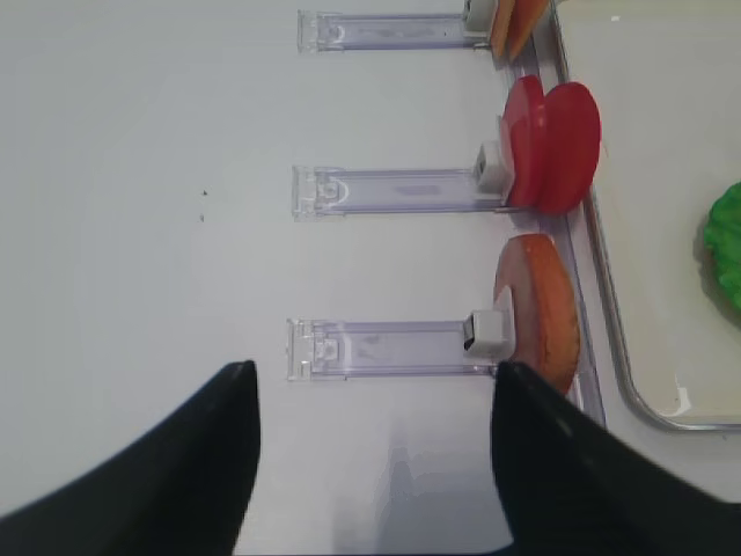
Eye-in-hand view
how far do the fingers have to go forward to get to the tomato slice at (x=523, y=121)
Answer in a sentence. I'd say 24.0 centimeters.
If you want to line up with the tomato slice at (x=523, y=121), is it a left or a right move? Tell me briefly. Easy: right.
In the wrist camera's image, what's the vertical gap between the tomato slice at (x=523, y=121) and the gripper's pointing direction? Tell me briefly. Looks like 1.9 centimeters up.
